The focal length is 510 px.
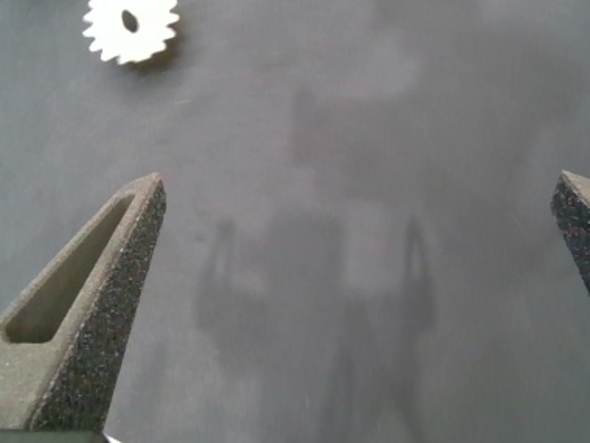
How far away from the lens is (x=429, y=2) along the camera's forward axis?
0.905 feet

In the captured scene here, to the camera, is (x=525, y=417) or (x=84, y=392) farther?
(x=525, y=417)

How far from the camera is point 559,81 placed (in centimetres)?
27.5

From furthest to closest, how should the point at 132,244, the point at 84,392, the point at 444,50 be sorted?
the point at 444,50 > the point at 132,244 > the point at 84,392

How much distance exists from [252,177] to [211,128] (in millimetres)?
35

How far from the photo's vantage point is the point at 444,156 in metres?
0.278

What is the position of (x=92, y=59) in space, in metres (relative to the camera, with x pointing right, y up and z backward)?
(-0.111, 0.089, -0.279)

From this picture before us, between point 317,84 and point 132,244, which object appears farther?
point 317,84

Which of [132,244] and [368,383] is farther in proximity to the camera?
[368,383]

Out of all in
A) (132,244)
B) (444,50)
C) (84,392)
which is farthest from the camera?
(444,50)

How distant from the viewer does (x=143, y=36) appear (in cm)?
25.3

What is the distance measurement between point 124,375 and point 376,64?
0.221 metres

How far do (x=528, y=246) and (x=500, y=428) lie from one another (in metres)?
0.104

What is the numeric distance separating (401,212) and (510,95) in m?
0.089

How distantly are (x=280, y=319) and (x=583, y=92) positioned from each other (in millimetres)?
212

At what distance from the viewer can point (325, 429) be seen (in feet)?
0.923

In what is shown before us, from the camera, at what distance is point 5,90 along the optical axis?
0.919ft

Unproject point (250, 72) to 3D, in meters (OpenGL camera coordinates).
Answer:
(-0.024, 0.083, -0.279)

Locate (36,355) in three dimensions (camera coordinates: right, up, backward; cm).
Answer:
(-3.8, -2.0, -7.5)

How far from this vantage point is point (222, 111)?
27.9cm

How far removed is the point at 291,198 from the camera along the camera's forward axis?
280 mm

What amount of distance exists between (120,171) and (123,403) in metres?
0.128

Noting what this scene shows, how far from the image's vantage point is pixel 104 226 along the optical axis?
4.06 inches
